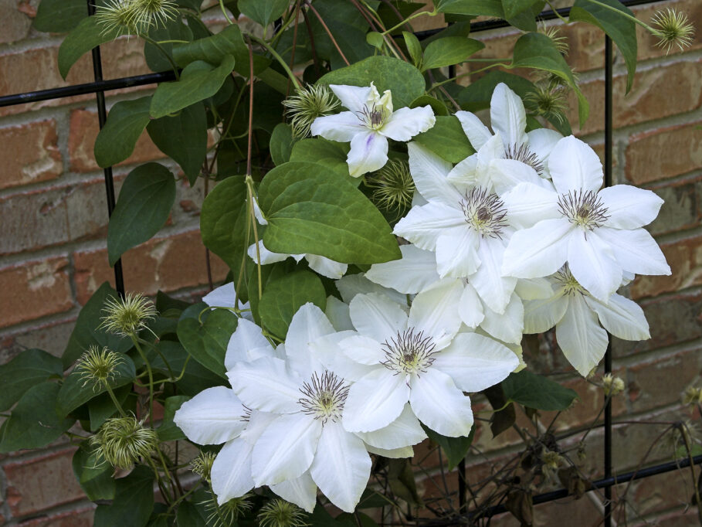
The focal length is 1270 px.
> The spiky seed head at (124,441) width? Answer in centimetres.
5.6 cm
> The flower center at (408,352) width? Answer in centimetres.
3.8 cm
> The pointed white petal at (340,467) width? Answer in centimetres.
4.6 cm
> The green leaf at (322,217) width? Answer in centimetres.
6.5 cm
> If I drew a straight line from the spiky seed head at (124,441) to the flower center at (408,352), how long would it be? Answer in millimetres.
255 mm
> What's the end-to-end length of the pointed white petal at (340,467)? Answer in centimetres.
6.9 cm
